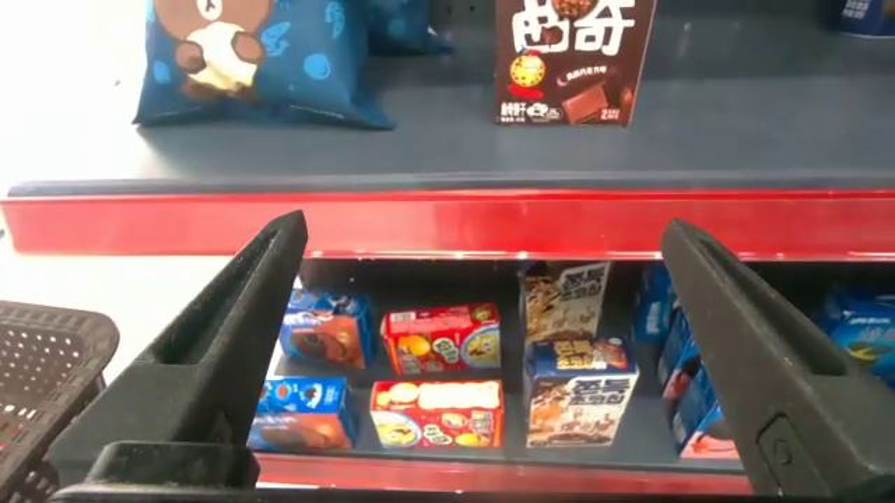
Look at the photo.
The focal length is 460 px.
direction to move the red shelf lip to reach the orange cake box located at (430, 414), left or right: left
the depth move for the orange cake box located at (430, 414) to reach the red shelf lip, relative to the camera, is closer
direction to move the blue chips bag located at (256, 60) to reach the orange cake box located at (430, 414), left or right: right
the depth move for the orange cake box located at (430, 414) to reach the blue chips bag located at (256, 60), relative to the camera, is closer
